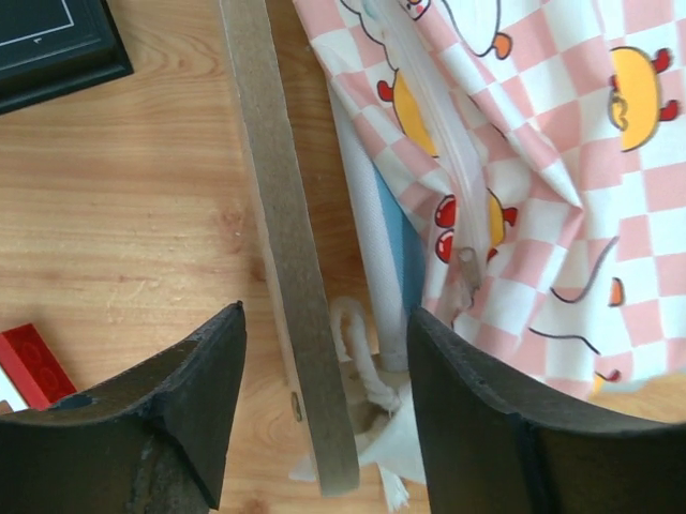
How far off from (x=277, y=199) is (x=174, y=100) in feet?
0.58

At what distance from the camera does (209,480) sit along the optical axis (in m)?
0.10

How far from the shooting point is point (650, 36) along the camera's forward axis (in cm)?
16.7

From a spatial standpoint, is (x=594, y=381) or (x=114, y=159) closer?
(x=594, y=381)

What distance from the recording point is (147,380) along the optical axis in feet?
0.28

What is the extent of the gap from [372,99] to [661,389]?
308 mm

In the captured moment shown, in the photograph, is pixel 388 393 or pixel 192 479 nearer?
pixel 192 479

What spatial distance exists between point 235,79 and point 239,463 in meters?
0.23

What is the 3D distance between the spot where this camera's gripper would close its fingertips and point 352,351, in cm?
3.2

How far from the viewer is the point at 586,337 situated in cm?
16.5

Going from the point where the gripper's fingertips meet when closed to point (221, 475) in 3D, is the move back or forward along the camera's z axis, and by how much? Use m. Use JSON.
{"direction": "back", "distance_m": 0.035}

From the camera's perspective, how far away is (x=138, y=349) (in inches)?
10.33

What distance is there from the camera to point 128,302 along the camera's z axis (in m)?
0.26

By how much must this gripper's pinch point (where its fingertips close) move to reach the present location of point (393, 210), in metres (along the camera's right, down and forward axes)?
(0.025, -0.037, 0.033)

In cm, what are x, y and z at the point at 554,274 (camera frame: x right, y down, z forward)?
(7.1, 0.6, 15.7)

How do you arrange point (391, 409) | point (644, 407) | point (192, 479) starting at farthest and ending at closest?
point (644, 407) → point (391, 409) → point (192, 479)

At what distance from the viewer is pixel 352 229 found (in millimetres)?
286

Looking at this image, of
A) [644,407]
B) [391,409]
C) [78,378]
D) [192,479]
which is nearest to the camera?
[192,479]

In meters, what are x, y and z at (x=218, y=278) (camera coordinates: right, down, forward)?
(-0.074, 0.013, 0.271)

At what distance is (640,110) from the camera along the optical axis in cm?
17.0

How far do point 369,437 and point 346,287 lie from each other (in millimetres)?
133

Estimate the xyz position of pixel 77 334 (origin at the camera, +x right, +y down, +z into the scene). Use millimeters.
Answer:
(-150, 44, 256)

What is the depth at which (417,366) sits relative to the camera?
0.13 m

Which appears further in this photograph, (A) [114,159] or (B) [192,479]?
(A) [114,159]

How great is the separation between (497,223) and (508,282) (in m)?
0.03

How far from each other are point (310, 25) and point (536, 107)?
0.286ft

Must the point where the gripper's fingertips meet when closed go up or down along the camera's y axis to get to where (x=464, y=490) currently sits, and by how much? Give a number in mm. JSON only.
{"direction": "down", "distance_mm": 26}
